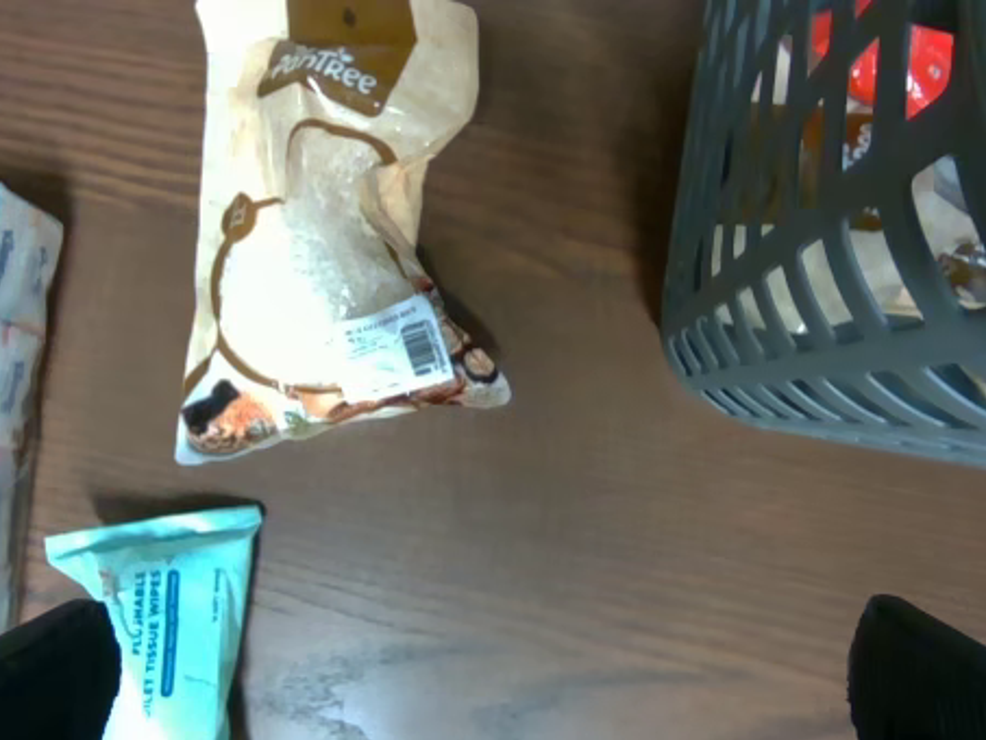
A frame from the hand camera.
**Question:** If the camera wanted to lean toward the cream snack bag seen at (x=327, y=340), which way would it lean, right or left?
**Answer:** left

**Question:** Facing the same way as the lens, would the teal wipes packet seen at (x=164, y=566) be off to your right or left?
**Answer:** left

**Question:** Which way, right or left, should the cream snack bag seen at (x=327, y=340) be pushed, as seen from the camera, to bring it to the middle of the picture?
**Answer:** right

